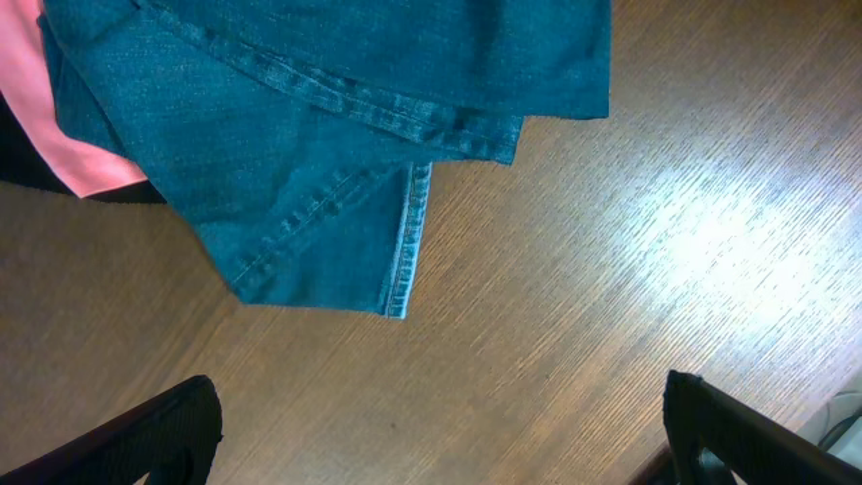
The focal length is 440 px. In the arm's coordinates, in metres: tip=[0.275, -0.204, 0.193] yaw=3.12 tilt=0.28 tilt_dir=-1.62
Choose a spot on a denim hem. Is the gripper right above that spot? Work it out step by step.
Denim hem: pixel (406, 262)
Spot straight below the gripper: (425, 248)
Offset right in the image ≈ -0.013 m
Offset up in the image ≈ -0.007 m
Image right, in the arm's axes = (cos(yaw), sin(yaw)) = (cos(3.12), sin(3.12)) = (-1.000, 0.022)
Image up, in the arm's axes = (-sin(yaw), cos(yaw)) = (-0.022, -1.000)
Move = offset right · image right + offset up · image up = -0.013 · (-1.000, 0.022) + (-0.007) · (-0.022, -1.000) = (0.013, 0.007) m
Target = tip + move = (0.275, -0.204) + (0.013, 0.007) = (0.288, -0.197) m
Distance to move = √(0.013² + 0.007²) = 0.015 m
Lined up (within 0.02 m)? 0.015 < 0.02, so yes
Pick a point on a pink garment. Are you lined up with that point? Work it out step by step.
Pink garment: pixel (94, 173)
Spot straight below the gripper: (425, 248)
Offset right in the image ≈ -0.181 m
Offset up in the image ≈ 0.048 m
Image right, in the arm's axes = (cos(yaw), sin(yaw)) = (cos(3.12), sin(3.12)) = (-1.000, 0.022)
Image up, in the arm's axes = (-sin(yaw), cos(yaw)) = (-0.022, -1.000)
Move = offset right · image right + offset up · image up = -0.181 · (-1.000, 0.022) + 0.048 · (-0.022, -1.000) = (0.180, -0.052) m
Target = tip + move = (0.275, -0.204) + (0.180, -0.052) = (0.455, -0.256) m
Distance to move = √(0.180² + (-0.052)²) = 0.187 m
Lined up (within 0.02 m)? 0.187 ≥ 0.02, so no
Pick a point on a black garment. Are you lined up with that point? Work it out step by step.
Black garment: pixel (24, 170)
Spot straight below the gripper: (425, 248)
Offset right in the image ≈ -0.220 m
Offset up in the image ≈ 0.049 m
Image right, in the arm's axes = (cos(yaw), sin(yaw)) = (cos(3.12), sin(3.12)) = (-1.000, 0.022)
Image up, in the arm's axes = (-sin(yaw), cos(yaw)) = (-0.022, -1.000)
Move = offset right · image right + offset up · image up = -0.220 · (-1.000, 0.022) + 0.049 · (-0.022, -1.000) = (0.219, -0.054) m
Target = tip + move = (0.275, -0.204) + (0.219, -0.054) = (0.494, -0.258) m
Distance to move = √(0.219² + (-0.054)²) = 0.226 m
Lined up (within 0.02 m)? 0.226 ≥ 0.02, so no
